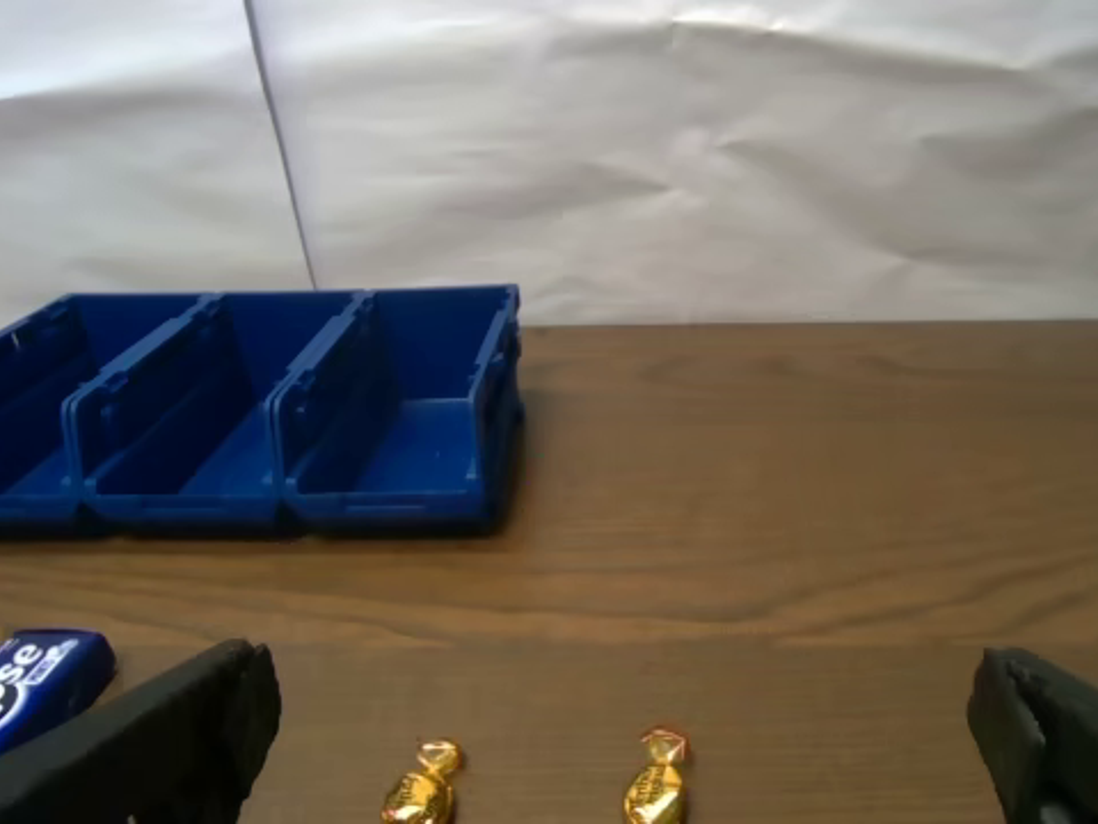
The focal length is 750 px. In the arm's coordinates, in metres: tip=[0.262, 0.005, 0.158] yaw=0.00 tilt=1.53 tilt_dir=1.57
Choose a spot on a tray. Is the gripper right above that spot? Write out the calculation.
Tray: pixel (399, 440)
Going straight down, the gripper lands: below the picture
Offset right in the picture ≈ -0.158 m
Offset up in the picture ≈ 0.324 m
Picture right, in the arm's axes = (cos(yaw), sin(yaw)) = (cos(0.00), sin(0.00)) = (1.000, 0.000)
Picture up, in the arm's axes = (-sin(yaw), cos(yaw)) = (0.000, 1.000)
Move = offset right × picture right + offset up × picture up = -0.158 × (1.000, 0.000) + 0.324 × (0.000, 1.000) = (-0.158, 0.324) m
Target = tip + move = (0.262, 0.005) + (-0.158, 0.324) = (0.104, 0.329) m
Length of the move = √((-0.158)² + 0.324²) = 0.360 m
Lined up (within 0.02 m)? 0.360 ≥ 0.02, so no
